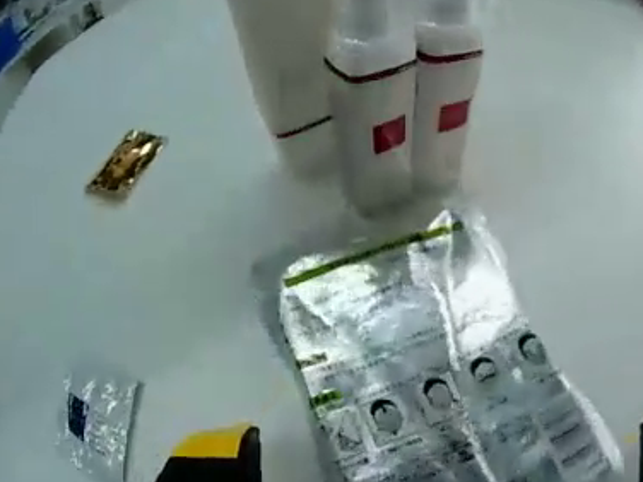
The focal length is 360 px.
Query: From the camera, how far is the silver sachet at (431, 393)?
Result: about 5.0 in
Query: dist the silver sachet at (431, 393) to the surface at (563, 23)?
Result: about 17.1 in
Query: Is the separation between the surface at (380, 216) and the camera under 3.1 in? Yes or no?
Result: no
